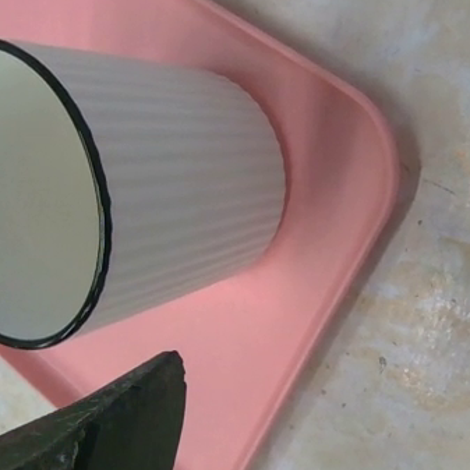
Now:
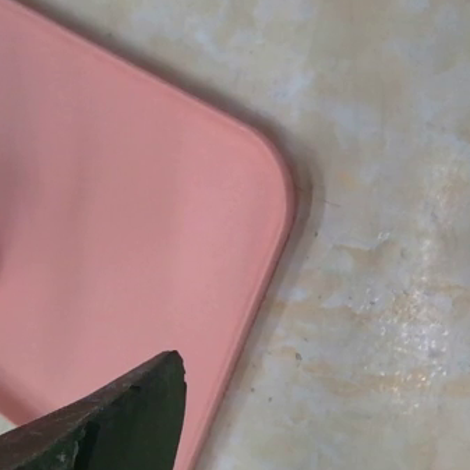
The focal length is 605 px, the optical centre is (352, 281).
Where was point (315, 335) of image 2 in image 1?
[406, 339]
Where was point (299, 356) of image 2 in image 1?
[383, 361]
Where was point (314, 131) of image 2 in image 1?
[430, 99]
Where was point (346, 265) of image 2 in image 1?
[454, 262]
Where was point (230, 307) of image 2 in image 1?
[306, 297]
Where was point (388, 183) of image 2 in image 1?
out of view
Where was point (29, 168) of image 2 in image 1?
hidden
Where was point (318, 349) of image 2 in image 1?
[408, 355]
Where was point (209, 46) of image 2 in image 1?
out of view
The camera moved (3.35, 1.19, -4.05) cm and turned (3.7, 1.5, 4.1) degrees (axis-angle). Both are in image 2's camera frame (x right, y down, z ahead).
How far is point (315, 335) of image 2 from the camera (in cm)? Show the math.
In image 1: (406, 339)
Lens distortion: small
With the camera's turn undone = (406, 339) rotated by (-3.7, -1.5, -4.1) degrees = (396, 375)
Parallax in x = 396 − 315 = 81 px
Pixels from centre = 396 − 352 = 44 px
Depth = (focal length × move right − pixels from centre × move ahead) ÷ parallax = (605 × 3.35 − 44 × (-4.05)) ÷ 81 = (2026.75 − (-178.2)) ÷ 81 = 2204.95 ÷ 81 = 27.2 cm
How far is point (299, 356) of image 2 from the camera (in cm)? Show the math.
In image 1: (383, 361)
Lens distortion: small
With the camera's turn undone = (383, 361) rotated by (-3.7, -1.5, -4.1) degrees = (374, 399)
Parallax in x = 374 − 299 = 75 px
Pixels from centre = 374 − 352 = 22 px
Depth = (focal length × move right − pixels from centre × move ahead) ÷ parallax = (605 × 3.35 − 22 × (-4.05)) ÷ 75 = (2026.75 − (-89.1)) ÷ 75 = 2115.85 ÷ 75 = 28.2 cm
